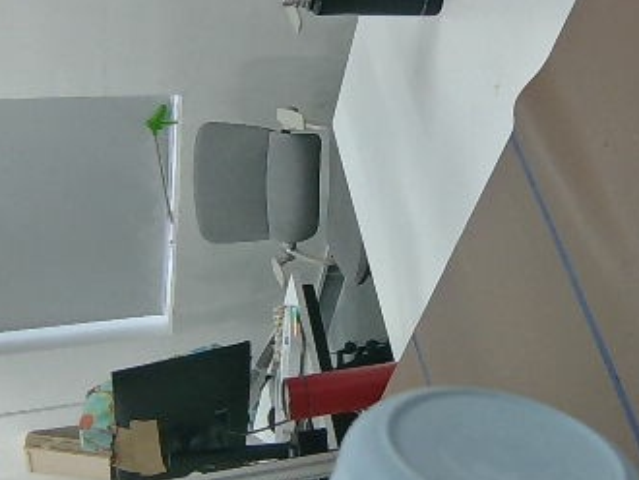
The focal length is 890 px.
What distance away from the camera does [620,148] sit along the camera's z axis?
0.663m

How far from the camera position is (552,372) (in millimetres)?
806

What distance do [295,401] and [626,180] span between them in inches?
31.55

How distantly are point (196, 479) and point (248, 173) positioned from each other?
1.821 meters

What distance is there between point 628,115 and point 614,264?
0.120m

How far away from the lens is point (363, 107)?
1.633 m

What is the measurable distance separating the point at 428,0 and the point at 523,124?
48.0 cm

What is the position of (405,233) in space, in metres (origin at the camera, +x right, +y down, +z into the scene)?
(0.141, -0.011, 1.467)

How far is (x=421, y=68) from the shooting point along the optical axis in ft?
4.386

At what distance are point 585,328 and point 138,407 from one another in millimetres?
1625

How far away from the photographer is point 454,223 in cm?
127.0

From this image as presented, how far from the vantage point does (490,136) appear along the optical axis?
112.4 centimetres

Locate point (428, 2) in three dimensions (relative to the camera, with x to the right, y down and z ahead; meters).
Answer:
(0.152, -0.333, 1.232)

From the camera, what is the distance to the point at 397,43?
143.2cm

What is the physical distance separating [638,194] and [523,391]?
11.42 inches

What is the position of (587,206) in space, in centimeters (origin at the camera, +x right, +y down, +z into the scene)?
(22.1, -2.7, 71.9)

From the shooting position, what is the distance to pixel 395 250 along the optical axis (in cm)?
152.8

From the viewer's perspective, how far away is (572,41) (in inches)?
28.06
